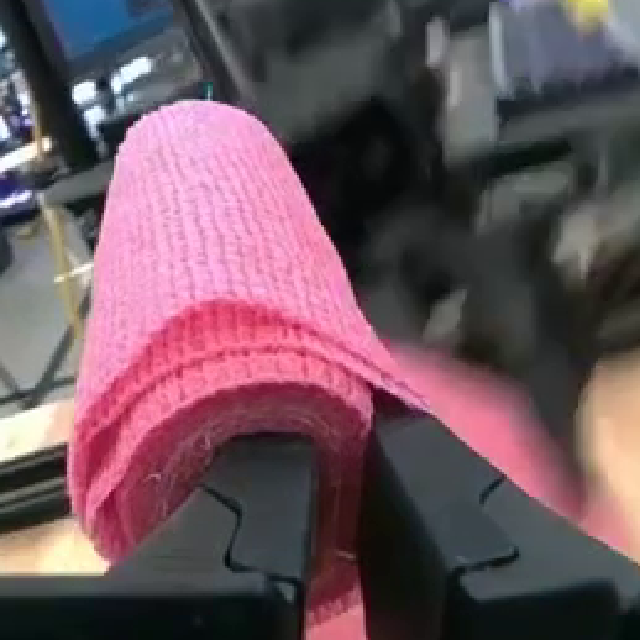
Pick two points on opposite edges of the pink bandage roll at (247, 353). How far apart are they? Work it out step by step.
Actual size ~ 4.3 cm
Opposite edges: (92, 317), (407, 391)
Apparent size = sqrt((407 - 92)**2 + (391 - 317)**2) = 324 px
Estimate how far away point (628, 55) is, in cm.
80.1
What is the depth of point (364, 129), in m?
0.246
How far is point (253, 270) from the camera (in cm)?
10.1
